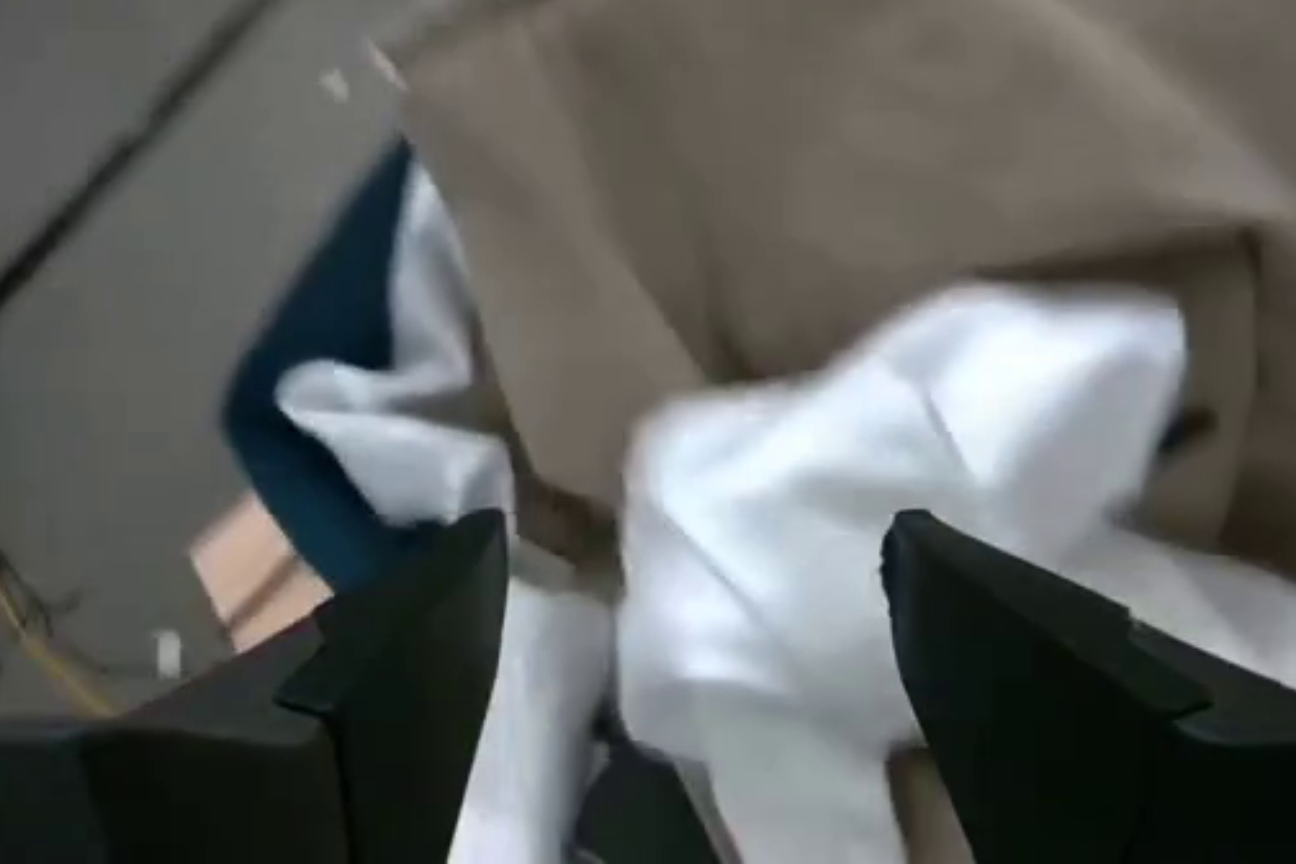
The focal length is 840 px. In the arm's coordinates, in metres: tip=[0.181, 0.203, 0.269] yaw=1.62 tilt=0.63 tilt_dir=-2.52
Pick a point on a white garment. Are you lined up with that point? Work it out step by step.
White garment: at (986, 417)
Going straight down, the gripper lands at: (796, 553)
Offset right in the image: about 0.037 m
Offset up in the image: about 0.024 m
Image right, in the arm's axes = (cos(yaw), sin(yaw)) = (cos(1.62), sin(1.62)) = (-0.049, 0.999)
Image up, in the arm's axes = (-sin(yaw), cos(yaw)) = (-0.999, -0.049)
Move = offset right * image right + offset up * image up = 0.037 * (-0.049, 0.999) + 0.024 * (-0.999, -0.049) = (-0.026, 0.036) m
Target = tip + move = (0.181, 0.203) + (-0.026, 0.036) = (0.155, 0.239) m
Length of the move = sqrt((-0.026)^2 + 0.036^2) = 0.044 m
Lined up (within 0.02 m)? 0.044 >= 0.02, so no
